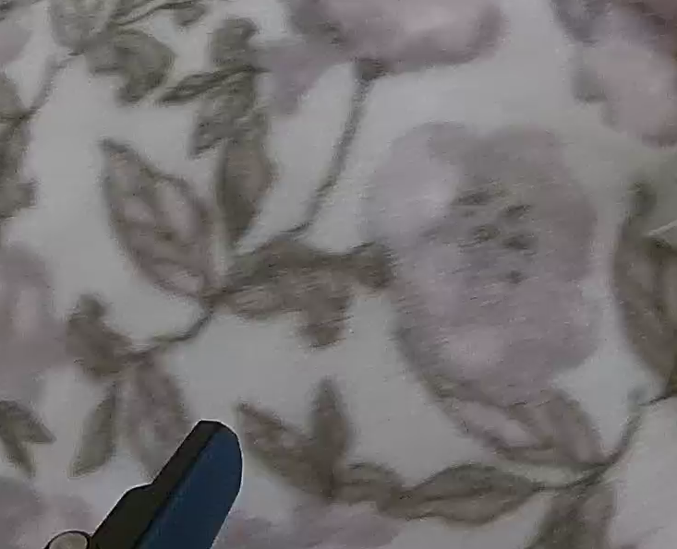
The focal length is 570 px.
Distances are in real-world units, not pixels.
The spot at (657, 401) and the spot at (106, 85) sit about 191 mm from each other.
The camera is separated from the spot at (129, 149) by 162 mm.
Looking through the camera, the spot at (593, 6) is about 150 mm away.
The distance of the spot at (129, 149) from the spot at (471, 366) is about 117 mm.
